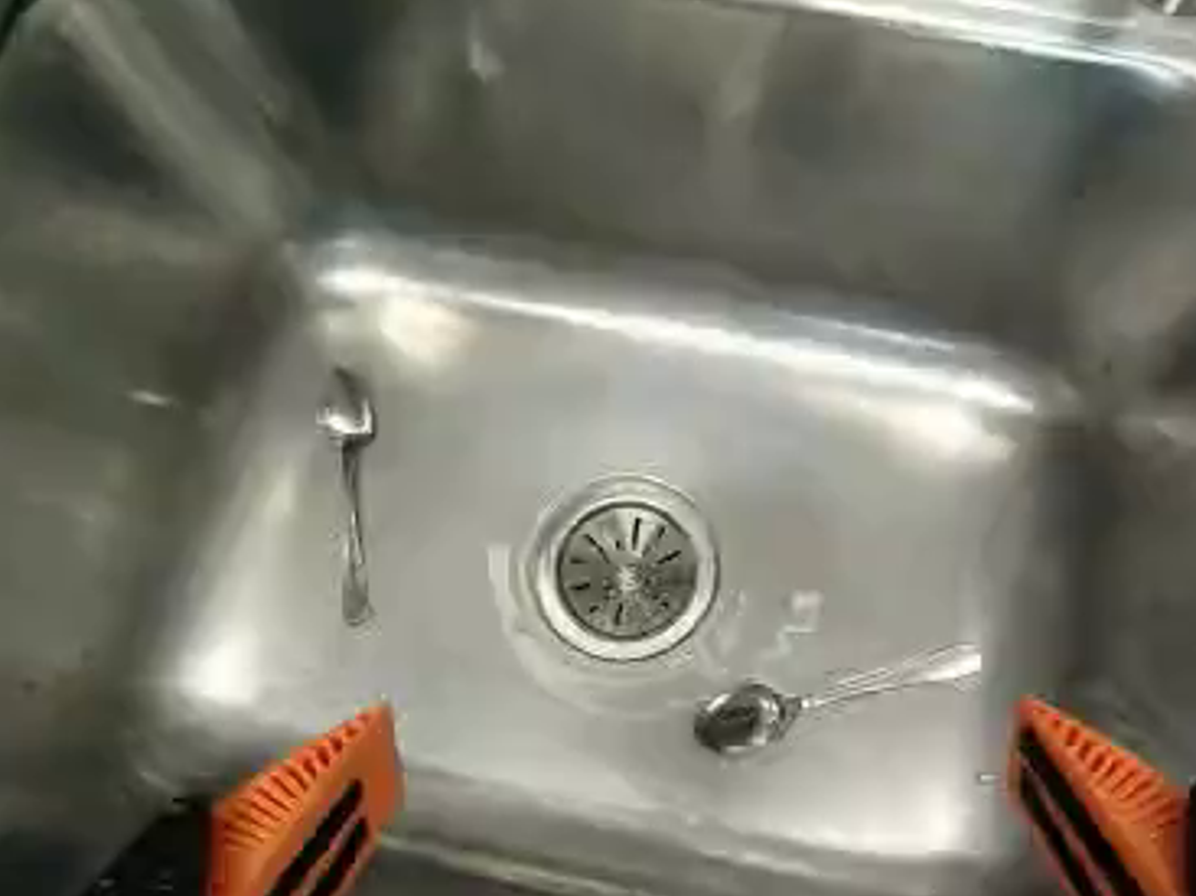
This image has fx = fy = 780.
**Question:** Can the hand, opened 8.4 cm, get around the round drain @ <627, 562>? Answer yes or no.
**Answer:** No

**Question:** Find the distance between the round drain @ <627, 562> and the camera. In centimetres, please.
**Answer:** 47.9 cm

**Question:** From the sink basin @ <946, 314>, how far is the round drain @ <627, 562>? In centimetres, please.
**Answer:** 24.1 cm

